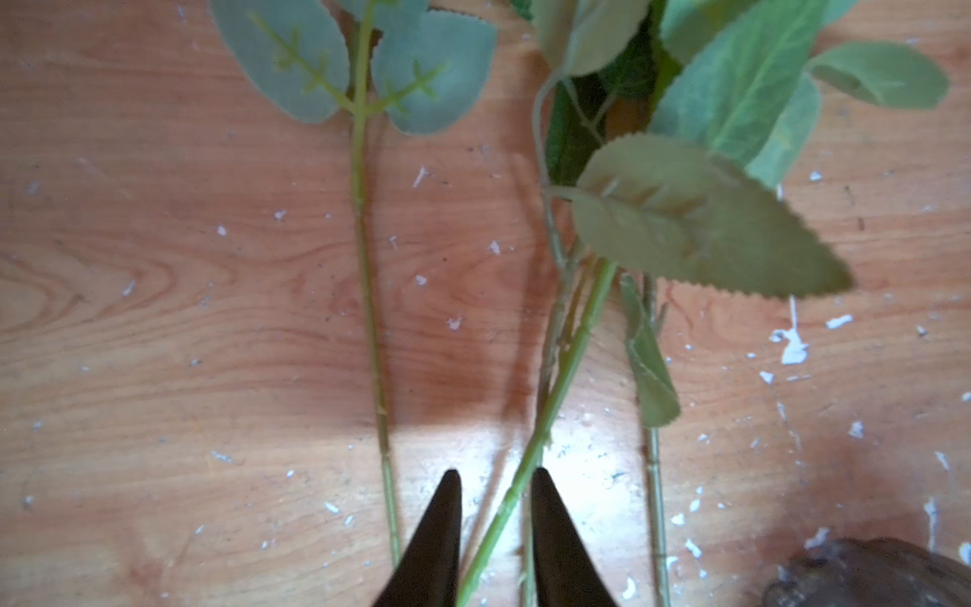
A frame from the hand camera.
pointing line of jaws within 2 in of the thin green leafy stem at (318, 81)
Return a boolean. False
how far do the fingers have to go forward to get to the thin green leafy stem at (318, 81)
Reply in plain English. That'd be 1.9 in.
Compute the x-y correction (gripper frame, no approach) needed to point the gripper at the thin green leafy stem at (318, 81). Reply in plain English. The gripper should go 1.8 in to the left and 3.7 in up.
